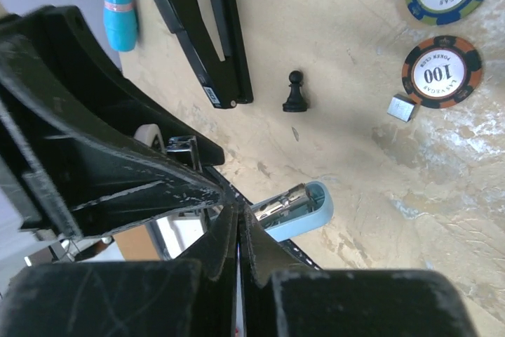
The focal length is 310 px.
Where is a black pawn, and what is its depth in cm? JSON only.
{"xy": [296, 105], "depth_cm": 24.8}
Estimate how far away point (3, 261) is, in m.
0.37
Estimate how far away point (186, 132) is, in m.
0.19
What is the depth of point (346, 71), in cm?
21.6
